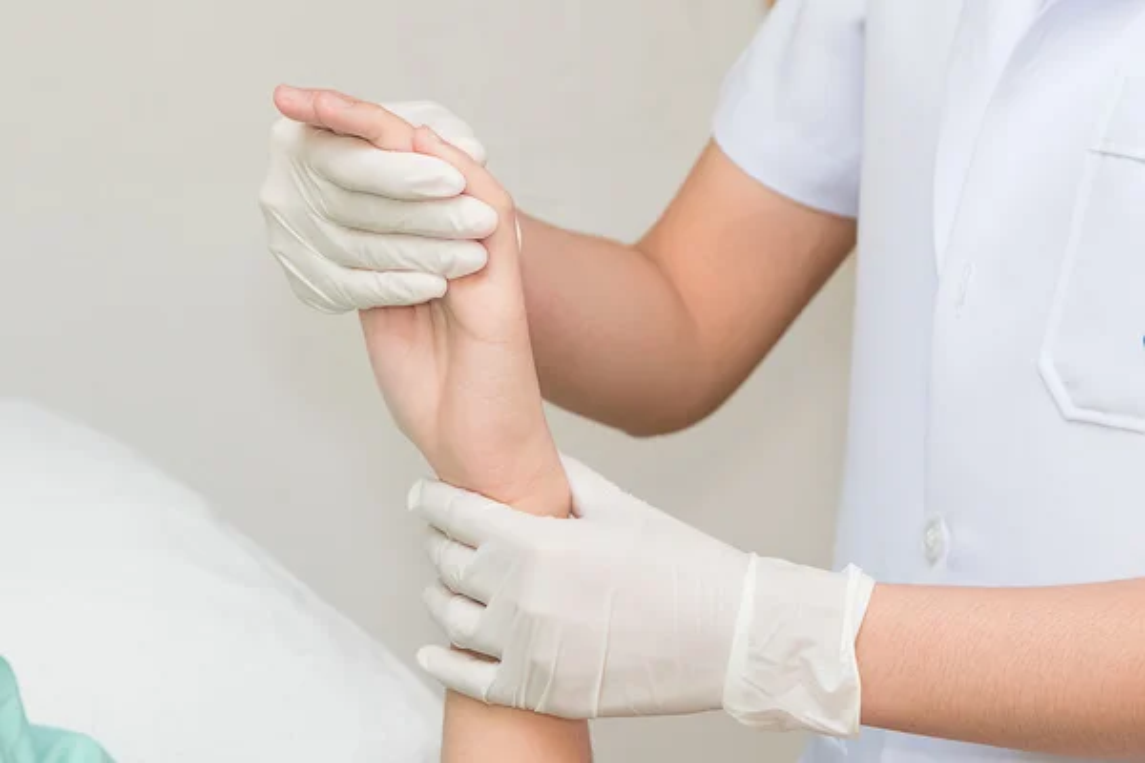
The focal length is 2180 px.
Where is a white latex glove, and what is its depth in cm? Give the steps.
Pixel: (636, 615)
Opposite edges: (437, 569), (853, 660)
Apparent size = sqrt((853 - 437)^2 + (660 - 569)^2) = 426 px
Real size ≈ 19.9 cm
Depth = focal length * real size / apparent size = 2180 * 19.9 / 426 = 101.8 cm
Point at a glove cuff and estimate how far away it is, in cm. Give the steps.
Pixel: (798, 649)
Opposite edges: (789, 729), (808, 567)
Apparent size = sqrt((808 - 789)^2 + (729 - 567)^2) = 163 px
Real size ≈ 7.5 cm
Depth = focal length * real size / apparent size = 2180 * 7.5 / 163 = 100.3 cm
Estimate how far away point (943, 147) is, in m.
1.117
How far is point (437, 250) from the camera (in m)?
1.037
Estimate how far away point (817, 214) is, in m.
1.303
